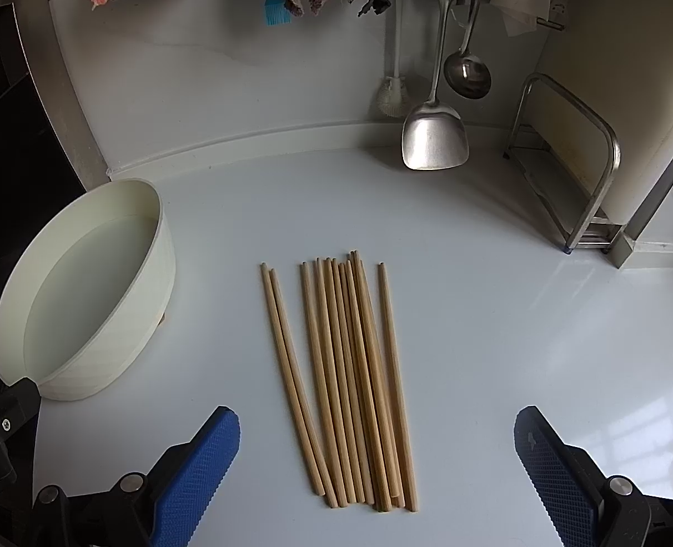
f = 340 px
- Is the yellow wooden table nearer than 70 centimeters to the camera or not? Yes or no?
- I don't see a yellow wooden table.
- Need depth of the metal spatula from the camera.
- 41 centimeters, roughly.
